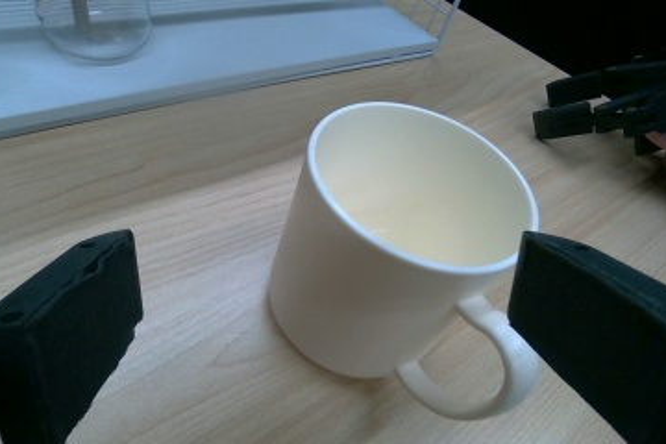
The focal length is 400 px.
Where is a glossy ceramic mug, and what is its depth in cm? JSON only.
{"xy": [382, 269], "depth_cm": 11.8}
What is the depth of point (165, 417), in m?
0.157
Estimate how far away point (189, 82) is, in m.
0.279
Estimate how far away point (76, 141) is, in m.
0.246
